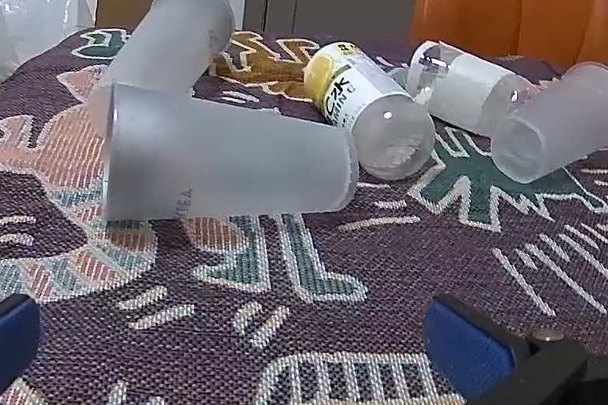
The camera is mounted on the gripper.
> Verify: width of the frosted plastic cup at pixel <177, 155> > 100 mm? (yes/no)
no
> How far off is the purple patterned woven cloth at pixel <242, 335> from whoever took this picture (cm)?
approximately 28.2 cm
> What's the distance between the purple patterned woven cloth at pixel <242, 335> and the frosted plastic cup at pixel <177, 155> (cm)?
approximately 10.1 cm
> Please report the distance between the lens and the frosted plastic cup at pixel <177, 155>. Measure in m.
approximately 0.313 m
